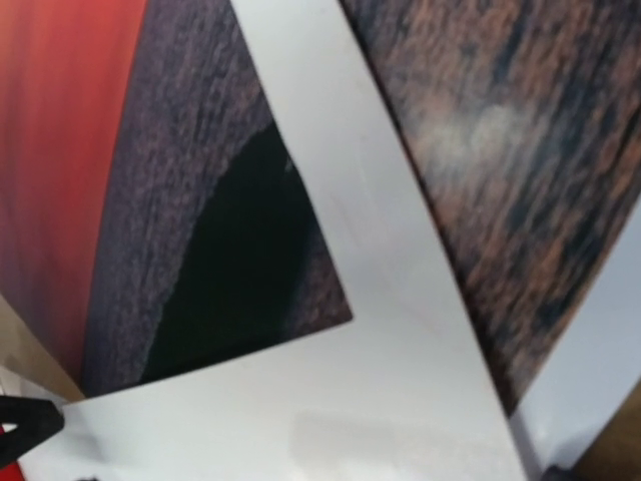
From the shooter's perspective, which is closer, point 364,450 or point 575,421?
point 575,421

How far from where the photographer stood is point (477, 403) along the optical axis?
96 millimetres

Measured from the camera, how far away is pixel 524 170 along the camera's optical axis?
0.285 ft

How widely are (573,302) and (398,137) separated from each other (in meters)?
0.045

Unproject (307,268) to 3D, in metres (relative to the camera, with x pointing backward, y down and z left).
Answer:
(-0.118, 0.006, 0.002)

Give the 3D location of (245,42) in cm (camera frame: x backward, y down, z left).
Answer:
(-11.7, -4.7, 1.7)

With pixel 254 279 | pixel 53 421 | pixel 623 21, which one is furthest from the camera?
pixel 53 421

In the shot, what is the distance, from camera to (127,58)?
14.2 centimetres

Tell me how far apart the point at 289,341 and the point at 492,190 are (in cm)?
6.1

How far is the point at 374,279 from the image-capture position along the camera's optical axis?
0.106 m

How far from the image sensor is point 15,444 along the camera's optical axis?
0.683 feet

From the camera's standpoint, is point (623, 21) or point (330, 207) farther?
point (330, 207)

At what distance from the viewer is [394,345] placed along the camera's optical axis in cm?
10.6

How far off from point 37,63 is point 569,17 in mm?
179

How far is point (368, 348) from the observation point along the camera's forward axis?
110 millimetres

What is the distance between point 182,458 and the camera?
0.160 m

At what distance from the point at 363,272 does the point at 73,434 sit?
17.4 cm

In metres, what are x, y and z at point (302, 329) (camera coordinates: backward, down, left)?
(-0.121, 0.021, 0.003)

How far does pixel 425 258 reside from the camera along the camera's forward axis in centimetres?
9.9

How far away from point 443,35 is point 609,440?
0.082 meters

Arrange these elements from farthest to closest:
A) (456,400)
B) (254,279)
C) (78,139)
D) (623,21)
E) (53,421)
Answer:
1. (53,421)
2. (78,139)
3. (254,279)
4. (456,400)
5. (623,21)

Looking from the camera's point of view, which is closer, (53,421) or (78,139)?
(78,139)
